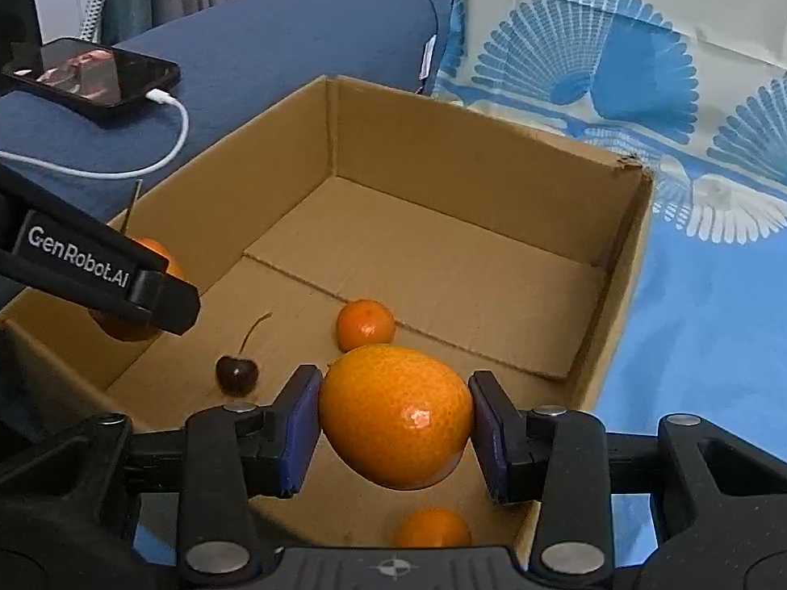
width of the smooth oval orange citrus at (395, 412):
3.2 centimetres
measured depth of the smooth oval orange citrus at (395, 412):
11.7 centimetres
